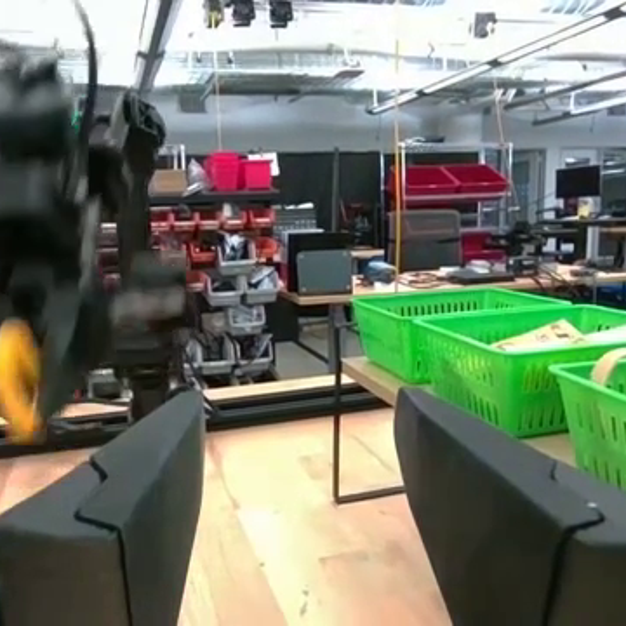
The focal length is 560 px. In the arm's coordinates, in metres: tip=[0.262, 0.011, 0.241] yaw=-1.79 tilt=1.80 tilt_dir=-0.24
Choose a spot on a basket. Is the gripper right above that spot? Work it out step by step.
Basket: pixel (498, 383)
Where the gripper would land: below the picture
Offset right in the picture ≈ 0.133 m
Offset up in the picture ≈ 0.216 m
Picture right, in the arm's axes = (cos(yaw), sin(yaw)) = (cos(-1.79), sin(-1.79)) = (-0.217, -0.976)
Picture up, in the arm's axes = (-sin(yaw), cos(yaw)) = (0.976, -0.217)
Move = offset right * picture right + offset up * picture up = 0.133 * (-0.217, -0.976) + 0.216 * (0.976, -0.217) = (0.182, -0.177) m
New position = tip + move = (0.262, 0.011) + (0.182, -0.177) = (0.444, -0.166) m
Length of the move = sqrt(0.182^2 + (-0.177)^2) = 0.254 m
Lined up (within 0.02 m)? 0.254 >= 0.02, so no
